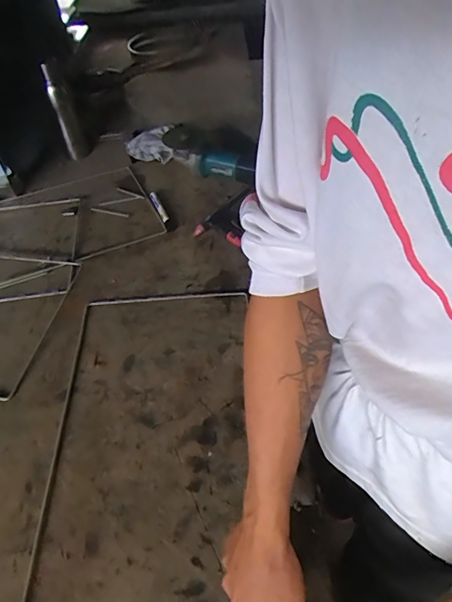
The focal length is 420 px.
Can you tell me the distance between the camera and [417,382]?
30.9 cm

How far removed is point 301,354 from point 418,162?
0.629ft

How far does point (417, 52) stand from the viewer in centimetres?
18.9

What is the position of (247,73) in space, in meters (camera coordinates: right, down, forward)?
(0.078, -0.835, 1.556)

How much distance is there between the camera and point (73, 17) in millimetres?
2070

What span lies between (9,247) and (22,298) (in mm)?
153

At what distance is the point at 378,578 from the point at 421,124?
2.487ft

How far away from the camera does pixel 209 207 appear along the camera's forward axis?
967 mm

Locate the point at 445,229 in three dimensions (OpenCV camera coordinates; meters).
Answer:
(0.105, -0.034, 0.203)

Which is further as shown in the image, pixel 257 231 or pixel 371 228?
pixel 257 231

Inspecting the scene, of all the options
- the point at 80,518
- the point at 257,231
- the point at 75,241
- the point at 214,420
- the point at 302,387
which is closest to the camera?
the point at 257,231

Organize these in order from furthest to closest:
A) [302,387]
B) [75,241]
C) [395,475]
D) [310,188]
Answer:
[75,241] → [395,475] → [302,387] → [310,188]

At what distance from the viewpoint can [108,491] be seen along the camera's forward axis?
22.38 inches

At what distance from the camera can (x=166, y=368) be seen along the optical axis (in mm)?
686

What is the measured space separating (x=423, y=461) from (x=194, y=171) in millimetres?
870

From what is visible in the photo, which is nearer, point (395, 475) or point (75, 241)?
point (395, 475)

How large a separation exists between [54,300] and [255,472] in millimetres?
557

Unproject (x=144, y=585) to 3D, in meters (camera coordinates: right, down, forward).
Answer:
(-0.095, 0.332, 0.493)

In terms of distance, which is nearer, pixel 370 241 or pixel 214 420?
pixel 370 241

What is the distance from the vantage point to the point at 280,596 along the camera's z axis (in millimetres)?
385

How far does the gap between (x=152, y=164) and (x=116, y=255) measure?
0.371 m

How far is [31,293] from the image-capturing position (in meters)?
0.814

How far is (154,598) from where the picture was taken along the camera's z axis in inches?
19.12
